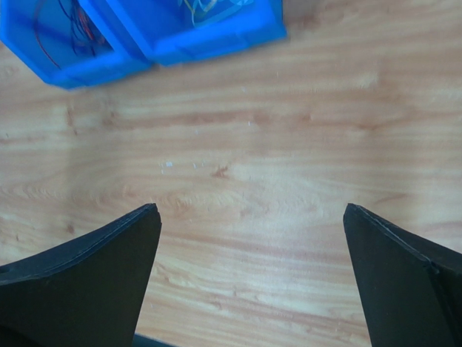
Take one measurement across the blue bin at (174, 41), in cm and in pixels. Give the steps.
True span ≈ 15.9 cm
Edges: (129, 32), (286, 32)
Apparent span = 286 − 129 = 157 px
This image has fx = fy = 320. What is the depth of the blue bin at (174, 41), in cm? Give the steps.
Depth = focal length × true span ÷ apparent span = 320 × 15.9 ÷ 157 = 32.4 cm
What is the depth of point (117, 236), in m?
0.10
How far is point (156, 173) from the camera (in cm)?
39.9
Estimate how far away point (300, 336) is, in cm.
30.8
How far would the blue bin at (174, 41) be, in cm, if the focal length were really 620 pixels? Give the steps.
Depth = focal length × true span ÷ apparent span = 620 × 15.9 ÷ 157 = 62.8 cm
